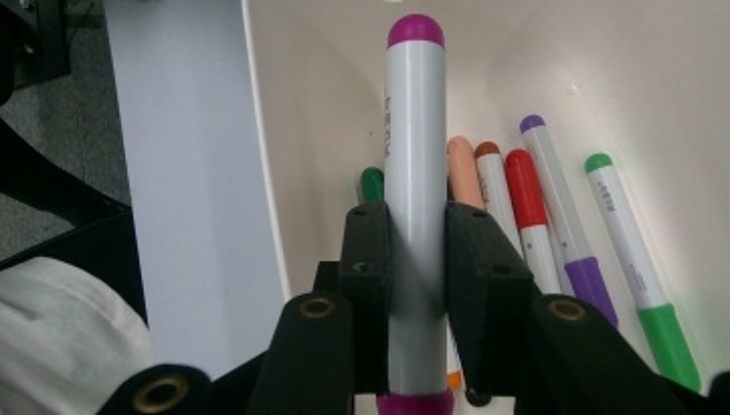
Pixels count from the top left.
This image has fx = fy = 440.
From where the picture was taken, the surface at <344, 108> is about 26 centimetres away.
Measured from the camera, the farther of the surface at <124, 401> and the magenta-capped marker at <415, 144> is the magenta-capped marker at <415, 144>.
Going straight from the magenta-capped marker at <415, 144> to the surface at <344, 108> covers 16 centimetres.
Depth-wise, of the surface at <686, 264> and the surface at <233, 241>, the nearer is the surface at <686, 264>.
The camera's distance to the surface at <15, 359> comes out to 34 centimetres.
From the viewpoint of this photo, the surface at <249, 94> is 30 centimetres away.
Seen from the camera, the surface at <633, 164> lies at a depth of 25 centimetres.
